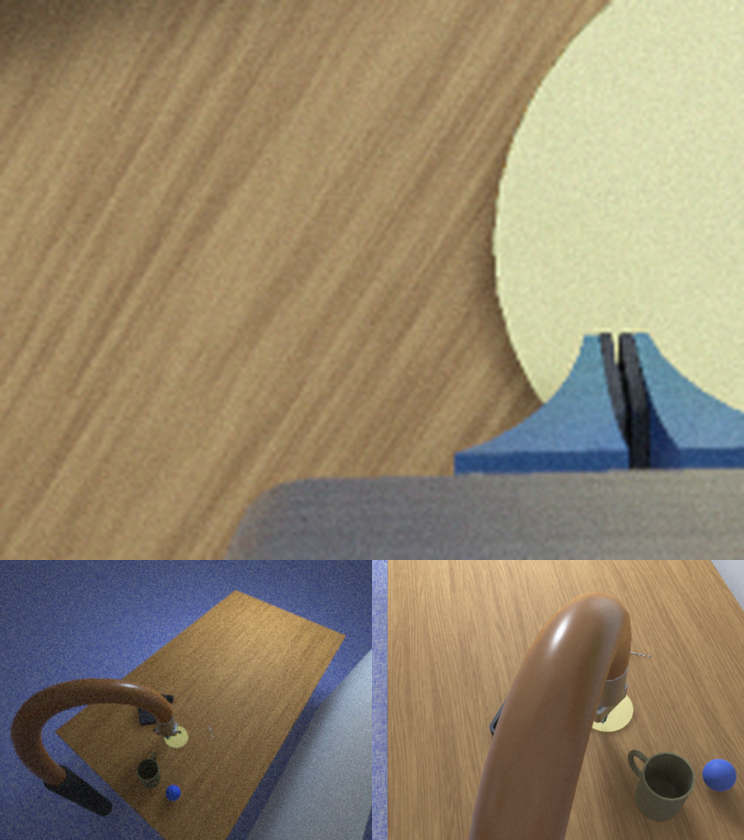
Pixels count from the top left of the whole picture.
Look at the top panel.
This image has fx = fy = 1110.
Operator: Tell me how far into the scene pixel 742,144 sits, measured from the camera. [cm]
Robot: 16.2 cm
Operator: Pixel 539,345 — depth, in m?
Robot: 0.177 m
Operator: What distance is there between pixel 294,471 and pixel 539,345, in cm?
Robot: 4.8 cm
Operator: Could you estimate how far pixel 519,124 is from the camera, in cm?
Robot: 16.8 cm
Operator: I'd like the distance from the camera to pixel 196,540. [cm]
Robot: 20.0 cm
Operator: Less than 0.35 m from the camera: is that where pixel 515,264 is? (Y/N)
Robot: Y
